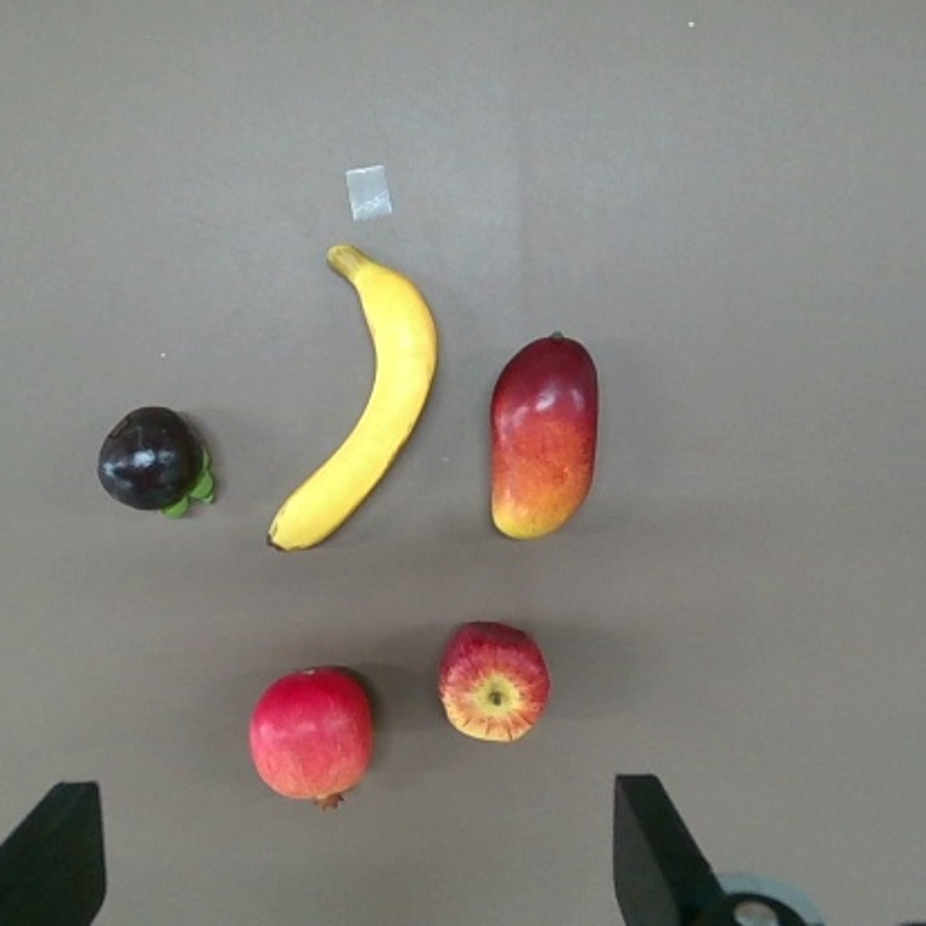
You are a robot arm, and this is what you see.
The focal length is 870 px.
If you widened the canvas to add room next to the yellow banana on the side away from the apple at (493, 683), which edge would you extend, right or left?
Left
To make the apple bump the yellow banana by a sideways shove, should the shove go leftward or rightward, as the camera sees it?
Leftward
